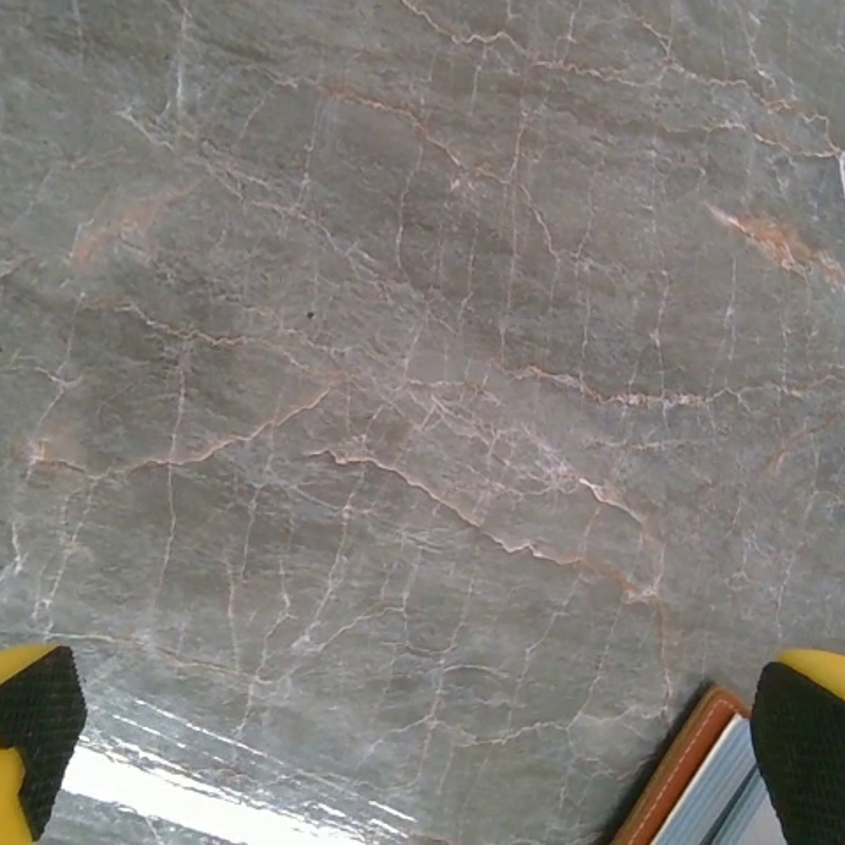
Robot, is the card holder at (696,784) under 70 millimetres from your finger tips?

nope

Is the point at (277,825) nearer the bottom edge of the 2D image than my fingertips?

yep

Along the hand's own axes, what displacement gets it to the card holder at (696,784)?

right: 80 millimetres; down: 107 millimetres; forward: 64 millimetres

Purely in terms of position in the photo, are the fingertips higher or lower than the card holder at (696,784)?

higher

